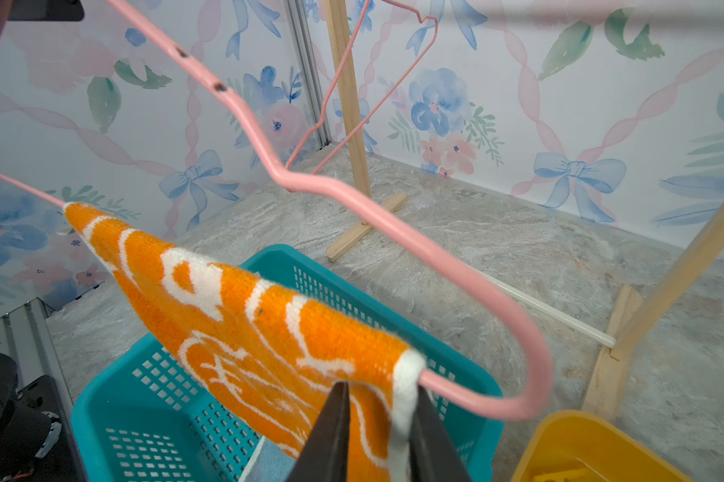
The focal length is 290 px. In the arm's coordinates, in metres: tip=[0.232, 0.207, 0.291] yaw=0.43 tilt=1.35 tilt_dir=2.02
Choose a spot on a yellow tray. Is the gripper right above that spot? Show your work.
Yellow tray: at (581, 455)
Spot straight below the gripper: (388, 397)
Gap right in the picture ~ 0.177 m
Gap up in the picture ~ 0.055 m (measured parallel to the ground, though from here the point appears below the landing spot)
Picture right, in the arm's axes = (cos(yaw), sin(yaw)) = (cos(0.43), sin(0.43)) = (0.909, 0.417)
Picture up, in the arm's axes = (-sin(yaw), cos(yaw)) = (-0.417, 0.909)
Move = gap right * picture right + gap up * picture up = 0.177 * (0.909, 0.417) + 0.055 * (-0.417, 0.909) = (0.138, 0.124) m
Goal = tip + move = (0.232, 0.207) + (0.138, 0.124) = (0.370, 0.331) m
Distance to move = sqrt(0.138**2 + 0.124**2) = 0.186 m
Lined up (within 0.02 m)? 0.186 >= 0.02, so no
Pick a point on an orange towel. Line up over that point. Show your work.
Orange towel: at (210, 310)
Spot straight below the gripper: (388, 397)
Gap right in the picture ~ -0.085 m
Gap up in the picture ~ 0.041 m
Picture right, in the arm's axes = (cos(yaw), sin(yaw)) = (cos(0.43), sin(0.43)) = (0.909, 0.417)
Picture up, in the arm's axes = (-sin(yaw), cos(yaw)) = (-0.417, 0.909)
Move = gap right * picture right + gap up * picture up = -0.085 * (0.909, 0.417) + 0.041 * (-0.417, 0.909) = (-0.094, 0.002) m
Goal = tip + move = (0.232, 0.207) + (-0.094, 0.002) = (0.138, 0.209) m
Distance to move = sqrt((-0.094)**2 + 0.002**2) = 0.094 m
Lined up before the move (within 0.02 m)? 0.094 >= 0.02, so no
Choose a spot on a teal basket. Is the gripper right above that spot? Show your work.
Teal basket: at (158, 436)
Spot straight below the gripper: (388, 397)
Gap right in the picture ~ -0.282 m
Gap up in the picture ~ 0.073 m (measured parallel to the ground, though from here the point appears below the landing spot)
Picture right, in the arm's axes = (cos(yaw), sin(yaw)) = (cos(0.43), sin(0.43)) = (0.909, 0.417)
Picture up, in the arm's axes = (-sin(yaw), cos(yaw)) = (-0.417, 0.909)
Move = gap right * picture right + gap up * picture up = -0.282 * (0.909, 0.417) + 0.073 * (-0.417, 0.909) = (-0.287, -0.051) m
Goal = tip + move = (0.232, 0.207) + (-0.287, -0.051) = (-0.055, 0.156) m
Distance to move = sqrt((-0.287)**2 + (-0.051)**2) = 0.291 m
Lined up (within 0.02 m)? 0.291 >= 0.02, so no
